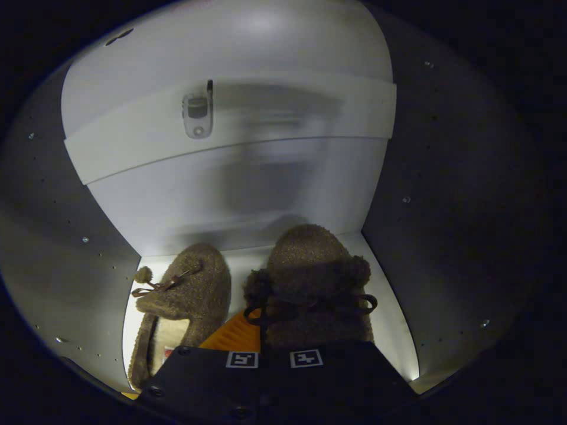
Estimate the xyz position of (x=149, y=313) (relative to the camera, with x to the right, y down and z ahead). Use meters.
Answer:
(-0.114, 0.098, 0.114)

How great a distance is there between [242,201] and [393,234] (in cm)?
16.3

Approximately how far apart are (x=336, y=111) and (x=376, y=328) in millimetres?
229

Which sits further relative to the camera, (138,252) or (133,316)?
(138,252)

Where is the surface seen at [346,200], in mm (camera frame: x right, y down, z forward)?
(71, -16, 208)

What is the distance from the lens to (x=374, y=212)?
8.63 inches

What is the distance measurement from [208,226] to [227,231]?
0.023 meters

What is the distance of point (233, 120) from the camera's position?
0.121 m

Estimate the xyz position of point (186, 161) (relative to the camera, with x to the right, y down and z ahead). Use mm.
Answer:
(-81, -51, 144)

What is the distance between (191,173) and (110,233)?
0.153 m

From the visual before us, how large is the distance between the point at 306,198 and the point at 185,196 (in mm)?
122

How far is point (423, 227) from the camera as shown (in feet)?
0.437

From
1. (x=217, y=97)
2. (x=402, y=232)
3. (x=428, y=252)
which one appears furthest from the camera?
(x=402, y=232)

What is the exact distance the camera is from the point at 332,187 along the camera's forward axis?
190mm

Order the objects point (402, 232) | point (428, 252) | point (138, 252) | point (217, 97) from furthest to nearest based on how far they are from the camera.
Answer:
point (138, 252) > point (402, 232) > point (428, 252) > point (217, 97)

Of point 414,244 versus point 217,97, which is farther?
point 414,244

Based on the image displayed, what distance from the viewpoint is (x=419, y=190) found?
0.441ft

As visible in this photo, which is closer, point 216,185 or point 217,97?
point 217,97

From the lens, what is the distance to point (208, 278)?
168mm

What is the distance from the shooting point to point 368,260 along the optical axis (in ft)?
0.712

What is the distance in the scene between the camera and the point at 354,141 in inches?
5.98

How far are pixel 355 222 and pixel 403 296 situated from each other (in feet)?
0.413

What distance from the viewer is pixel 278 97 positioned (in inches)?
4.48
